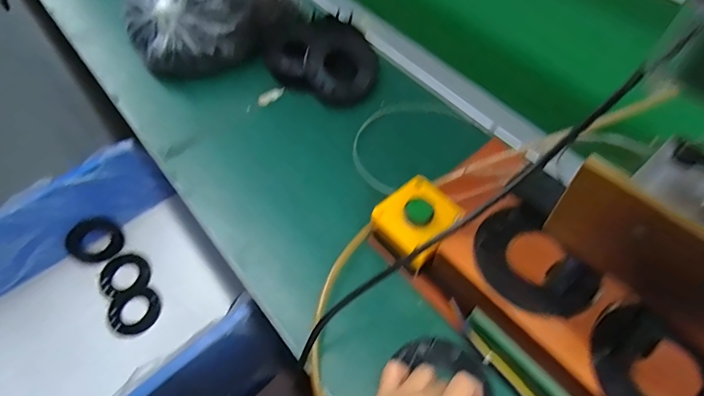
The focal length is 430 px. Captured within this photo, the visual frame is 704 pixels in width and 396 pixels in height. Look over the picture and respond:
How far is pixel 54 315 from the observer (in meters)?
0.796

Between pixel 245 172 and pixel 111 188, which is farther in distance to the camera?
pixel 111 188

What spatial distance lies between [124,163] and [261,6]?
1.265ft

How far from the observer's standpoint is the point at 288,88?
1.942 feet

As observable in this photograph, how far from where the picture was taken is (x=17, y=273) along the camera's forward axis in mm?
744

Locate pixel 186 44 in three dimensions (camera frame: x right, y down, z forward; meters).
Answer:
(-0.217, -0.202, 0.563)

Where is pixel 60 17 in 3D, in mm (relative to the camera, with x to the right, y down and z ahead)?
(-467, -289, 685)

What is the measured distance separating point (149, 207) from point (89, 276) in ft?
0.561

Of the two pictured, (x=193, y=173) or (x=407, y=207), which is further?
(x=193, y=173)

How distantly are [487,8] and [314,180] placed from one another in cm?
45.1

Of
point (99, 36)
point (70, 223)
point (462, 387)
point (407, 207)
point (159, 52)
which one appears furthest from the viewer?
point (70, 223)

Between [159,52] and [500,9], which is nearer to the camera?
[159,52]

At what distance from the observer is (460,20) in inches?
28.79

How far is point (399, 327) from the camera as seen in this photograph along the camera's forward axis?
1.403 ft

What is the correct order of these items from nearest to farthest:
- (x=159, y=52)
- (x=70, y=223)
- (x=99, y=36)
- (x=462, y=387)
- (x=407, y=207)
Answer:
1. (x=462, y=387)
2. (x=407, y=207)
3. (x=159, y=52)
4. (x=99, y=36)
5. (x=70, y=223)

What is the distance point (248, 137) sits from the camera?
55.4cm

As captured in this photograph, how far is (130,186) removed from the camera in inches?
31.94

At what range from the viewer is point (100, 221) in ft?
2.662

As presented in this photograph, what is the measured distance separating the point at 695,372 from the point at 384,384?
0.222 metres

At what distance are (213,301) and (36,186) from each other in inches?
14.87

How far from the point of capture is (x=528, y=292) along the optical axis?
1.097 feet

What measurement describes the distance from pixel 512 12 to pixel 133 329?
2.853ft

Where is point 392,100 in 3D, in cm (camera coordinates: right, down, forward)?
(5.3, -12.9, 56.1)
